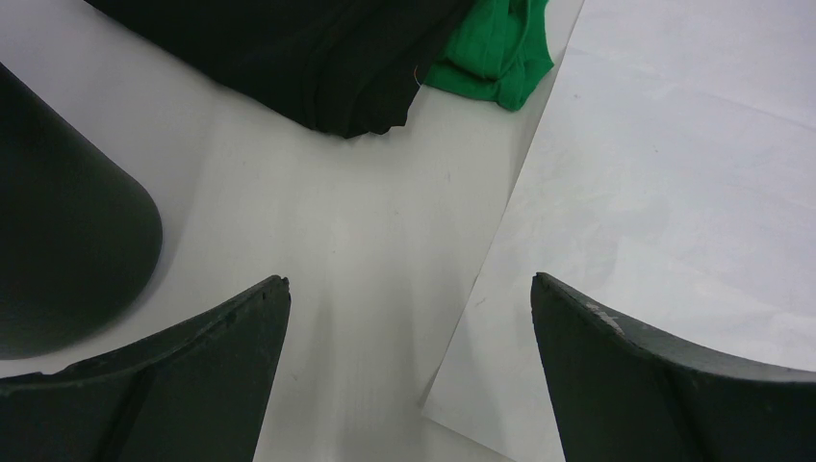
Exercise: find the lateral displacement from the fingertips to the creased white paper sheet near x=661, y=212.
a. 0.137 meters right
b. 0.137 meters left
a
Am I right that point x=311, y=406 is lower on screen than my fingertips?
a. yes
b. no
a
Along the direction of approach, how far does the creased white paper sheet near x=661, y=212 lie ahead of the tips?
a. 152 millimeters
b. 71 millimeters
b
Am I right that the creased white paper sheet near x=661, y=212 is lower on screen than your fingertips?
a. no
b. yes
a
